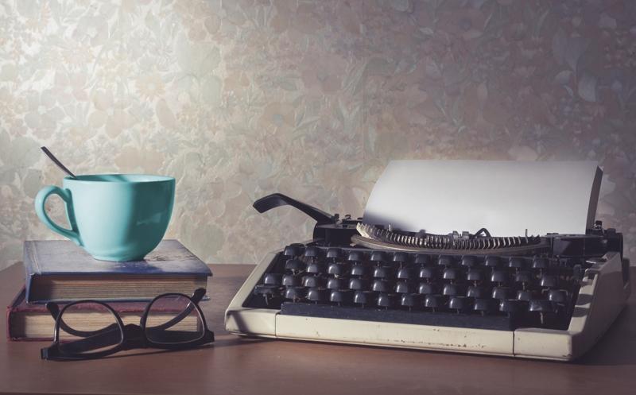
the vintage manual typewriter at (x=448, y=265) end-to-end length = 32.7cm.
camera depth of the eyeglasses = 101.2cm.
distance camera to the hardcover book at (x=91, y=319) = 103.3cm.
